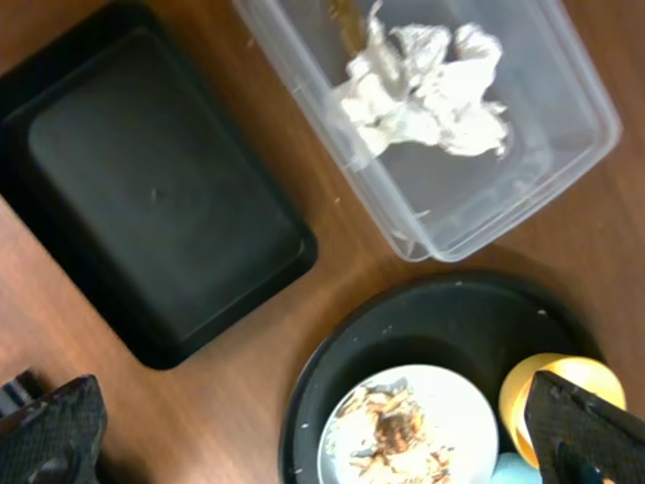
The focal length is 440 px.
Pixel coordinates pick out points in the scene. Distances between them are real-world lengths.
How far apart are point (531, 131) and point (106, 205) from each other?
415mm

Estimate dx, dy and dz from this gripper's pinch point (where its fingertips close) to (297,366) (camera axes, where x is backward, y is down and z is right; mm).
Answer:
(-337, 89, -23)

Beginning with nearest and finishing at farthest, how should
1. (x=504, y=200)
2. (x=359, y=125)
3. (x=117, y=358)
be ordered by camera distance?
(x=359, y=125), (x=117, y=358), (x=504, y=200)

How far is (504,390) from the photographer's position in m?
0.452

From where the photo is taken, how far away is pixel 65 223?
1.277 feet

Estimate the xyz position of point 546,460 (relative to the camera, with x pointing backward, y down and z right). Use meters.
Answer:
(-0.089, 0.045, 0.046)

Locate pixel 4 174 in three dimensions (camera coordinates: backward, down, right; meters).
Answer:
(-0.373, -0.059, -0.275)

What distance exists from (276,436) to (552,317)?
31.5cm

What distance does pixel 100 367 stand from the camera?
405mm

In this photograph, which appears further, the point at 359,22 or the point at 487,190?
the point at 487,190

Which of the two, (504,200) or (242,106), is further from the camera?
(504,200)

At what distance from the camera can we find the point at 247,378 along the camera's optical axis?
1.398ft

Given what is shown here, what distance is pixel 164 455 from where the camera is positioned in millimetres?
421

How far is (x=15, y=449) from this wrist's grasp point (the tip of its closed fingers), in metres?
0.054

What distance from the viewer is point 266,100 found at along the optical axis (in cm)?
40.6

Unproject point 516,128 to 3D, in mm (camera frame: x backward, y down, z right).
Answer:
(-439, -114, 196)

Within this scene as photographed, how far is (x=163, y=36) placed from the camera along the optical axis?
38.2 centimetres

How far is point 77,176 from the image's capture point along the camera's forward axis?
0.387 m

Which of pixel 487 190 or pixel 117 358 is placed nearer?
pixel 117 358

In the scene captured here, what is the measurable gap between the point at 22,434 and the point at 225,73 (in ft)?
1.248

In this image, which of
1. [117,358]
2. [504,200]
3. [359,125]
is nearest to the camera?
[359,125]

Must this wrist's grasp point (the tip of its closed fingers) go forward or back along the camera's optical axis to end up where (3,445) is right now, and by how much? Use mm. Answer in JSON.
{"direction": "back", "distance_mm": 30}

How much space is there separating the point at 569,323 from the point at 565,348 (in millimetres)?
30

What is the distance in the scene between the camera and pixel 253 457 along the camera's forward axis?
0.434m

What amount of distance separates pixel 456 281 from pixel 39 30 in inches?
17.59

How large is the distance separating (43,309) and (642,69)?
2.121 ft

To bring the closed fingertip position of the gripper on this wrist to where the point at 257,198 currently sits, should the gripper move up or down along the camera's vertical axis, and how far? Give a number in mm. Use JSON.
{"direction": "up", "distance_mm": 75}
